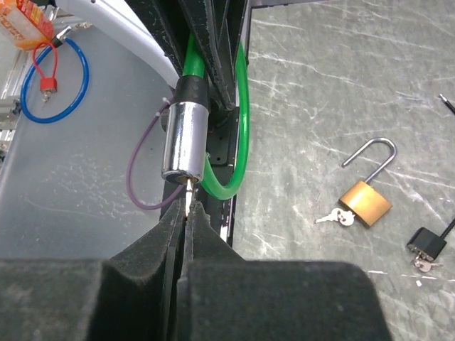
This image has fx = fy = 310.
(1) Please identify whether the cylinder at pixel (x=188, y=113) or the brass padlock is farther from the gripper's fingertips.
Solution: the brass padlock
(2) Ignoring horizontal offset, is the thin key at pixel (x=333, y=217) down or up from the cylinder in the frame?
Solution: down
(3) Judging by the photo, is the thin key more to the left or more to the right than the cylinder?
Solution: right
